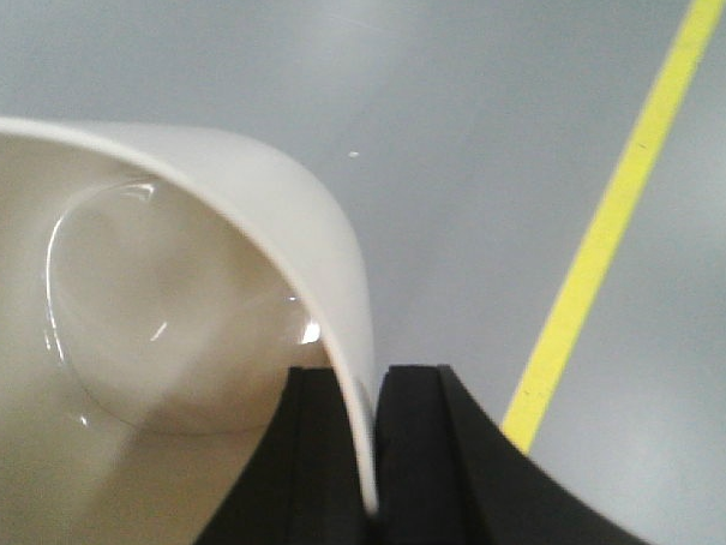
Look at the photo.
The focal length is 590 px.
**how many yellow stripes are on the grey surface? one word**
One

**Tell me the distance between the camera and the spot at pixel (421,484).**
approx. 8.5 cm

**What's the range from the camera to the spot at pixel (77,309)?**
approx. 18.5 cm

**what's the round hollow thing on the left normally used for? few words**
holding drinks or other contents

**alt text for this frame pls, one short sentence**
A pale, cup-like container close to the camera above a grey surface with a yellow stripe.

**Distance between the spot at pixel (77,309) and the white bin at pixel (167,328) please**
approx. 2.7 cm

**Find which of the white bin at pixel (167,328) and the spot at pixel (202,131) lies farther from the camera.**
the white bin at pixel (167,328)

